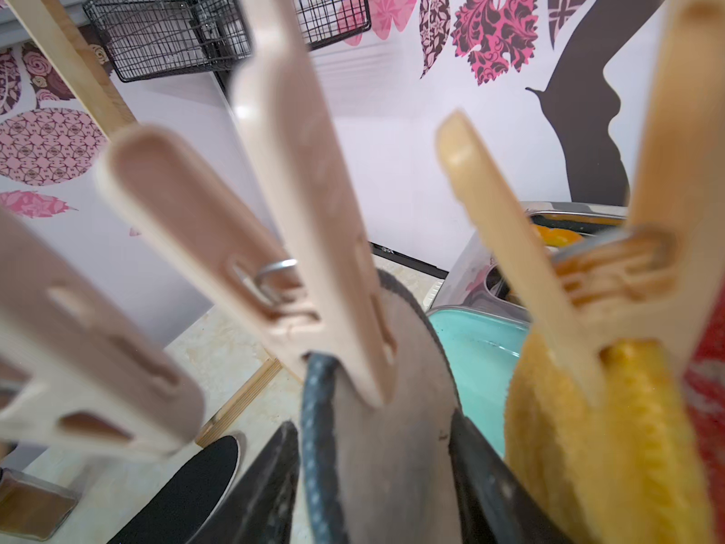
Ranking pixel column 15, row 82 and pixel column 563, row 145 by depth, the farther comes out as pixel column 15, row 82.
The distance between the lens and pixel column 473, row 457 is 8.1 centimeters.
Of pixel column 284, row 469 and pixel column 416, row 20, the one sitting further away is pixel column 416, row 20.
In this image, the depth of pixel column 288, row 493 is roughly 8.8 centimeters.
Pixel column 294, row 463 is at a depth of 9.1 centimeters.
